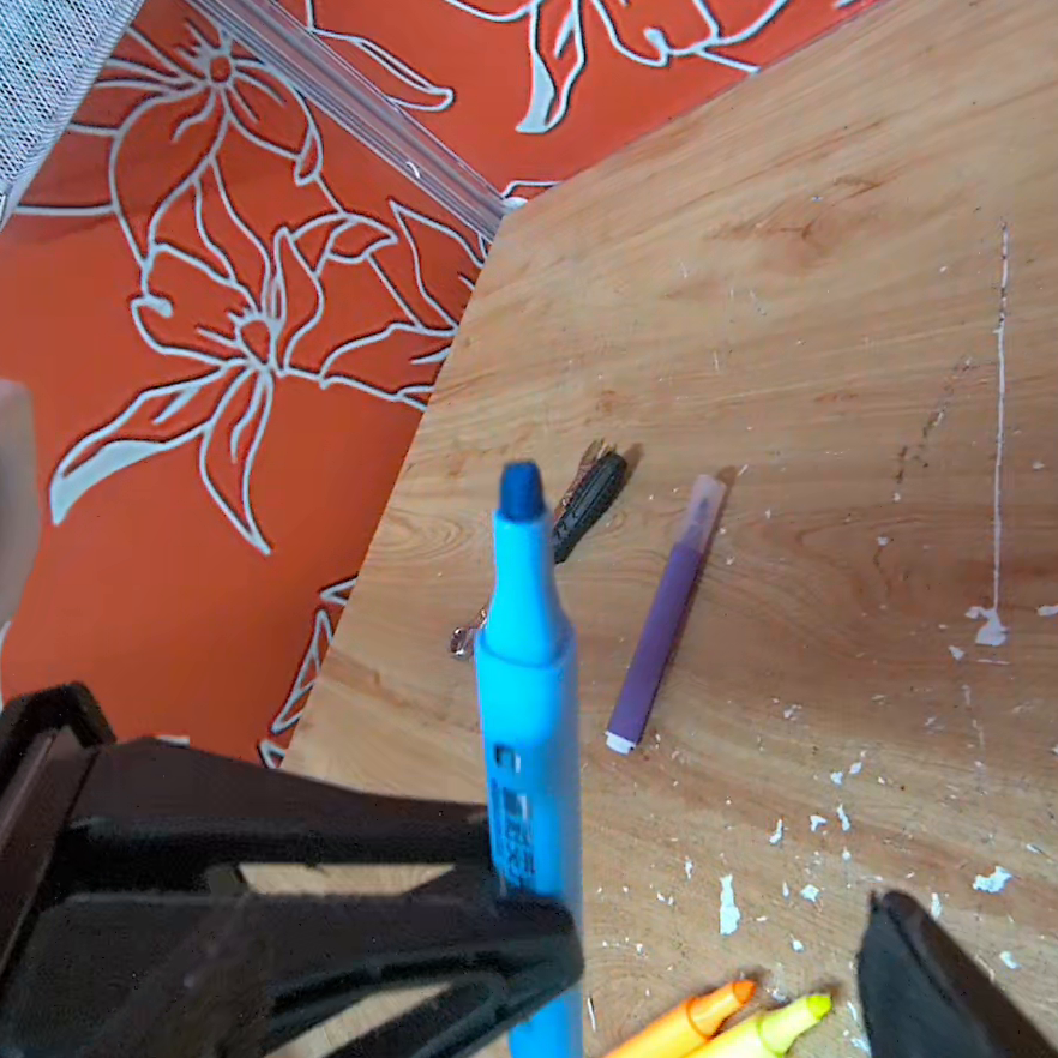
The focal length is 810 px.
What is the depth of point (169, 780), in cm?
14.4
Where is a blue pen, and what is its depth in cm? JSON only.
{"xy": [524, 651], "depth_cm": 11.2}
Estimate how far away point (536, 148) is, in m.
0.775
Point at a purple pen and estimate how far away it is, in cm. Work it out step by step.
Position in the image: (684, 566)
Opposite edges: (617, 751), (715, 479)
Size in pixels = √((715 - 617)² + (751 - 479)²) = 289 px
Real size ≈ 13.5 cm
Depth = focal length × real size / size in pixels = 810 × 13.5 / 289 = 37.8 cm
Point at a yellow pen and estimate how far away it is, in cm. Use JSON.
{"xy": [740, 1056], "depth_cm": 27.5}
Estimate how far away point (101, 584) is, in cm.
65.5
